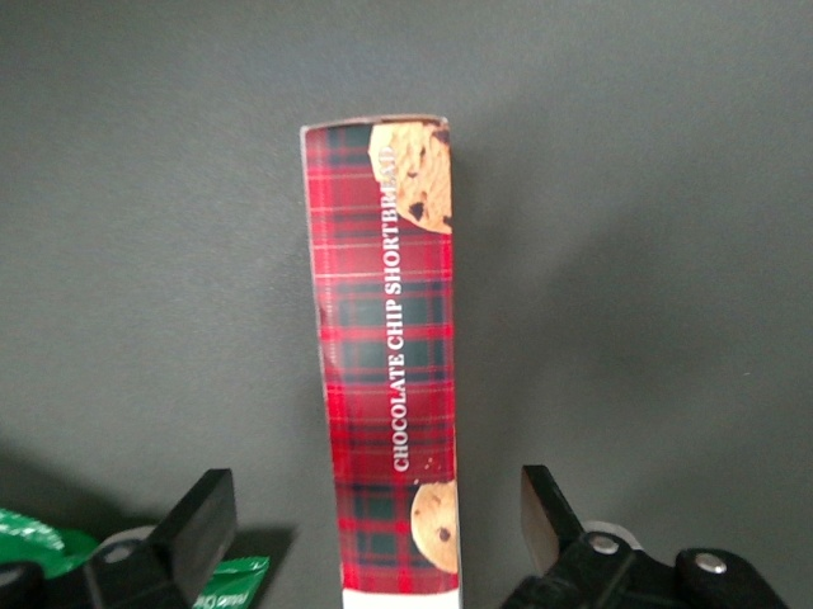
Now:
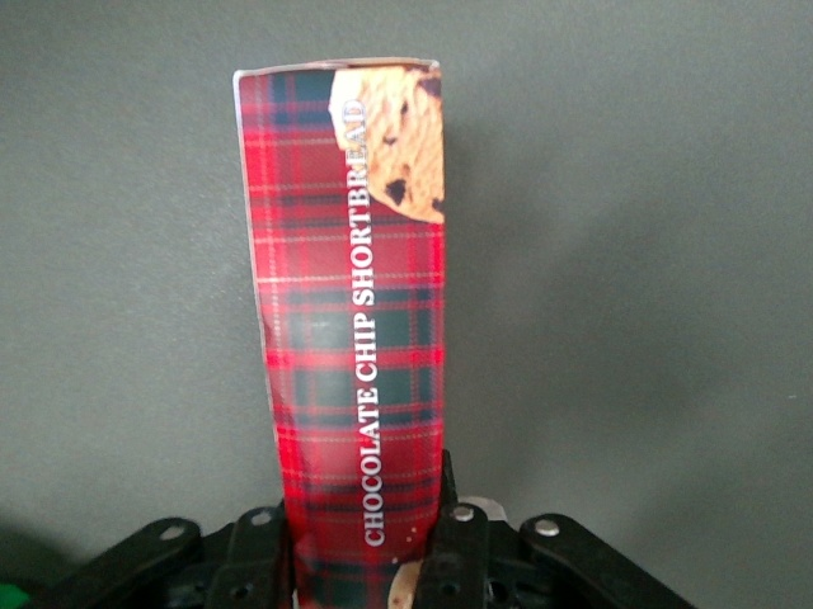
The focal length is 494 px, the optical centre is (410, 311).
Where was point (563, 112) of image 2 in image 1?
[545, 130]
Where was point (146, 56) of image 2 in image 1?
[196, 85]
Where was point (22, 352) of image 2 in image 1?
[87, 333]
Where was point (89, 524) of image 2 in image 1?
[140, 482]
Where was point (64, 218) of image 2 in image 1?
[124, 220]
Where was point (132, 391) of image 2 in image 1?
[179, 367]
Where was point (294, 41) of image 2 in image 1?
[319, 72]
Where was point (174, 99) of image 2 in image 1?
[218, 120]
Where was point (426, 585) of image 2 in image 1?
on the gripper
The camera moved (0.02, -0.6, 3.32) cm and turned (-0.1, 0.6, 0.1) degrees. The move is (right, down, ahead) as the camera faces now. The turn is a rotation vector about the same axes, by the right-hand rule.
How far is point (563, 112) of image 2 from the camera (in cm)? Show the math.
Match in image 1: (545, 130)
Lens distortion: small
With the camera's turn undone = (545, 130) rotated by (0.1, -0.6, -0.1) degrees = (539, 129)
Parallax in x = 539 - 563 = -24 px
Pixels from centre = 539 - 410 = 129 px
Depth = (focal length × move right - pixels from centre × move ahead) / parallax = (494 × 0.02 - 129 × 3.32) / (-24) = (9.88 - 428.28) / (-24) = -418.4 / (-24) = 17.4 cm
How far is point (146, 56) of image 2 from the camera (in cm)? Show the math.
Match in image 1: (196, 85)
Lens distortion: small
With the camera's turn undone = (196, 85) rotated by (0.1, -0.6, -0.1) degrees = (189, 83)
Parallax in x = 189 - 146 = 43 px
Pixels from centre = 189 - 410 = -221 px
Depth = (focal length × move right - pixels from centre × move ahead) / parallax = (494 × 0.02 - (-221) × 3.32) / 43 = (9.88 - (-733.72)) / 43 = 743.6 / 43 = 17.3 cm
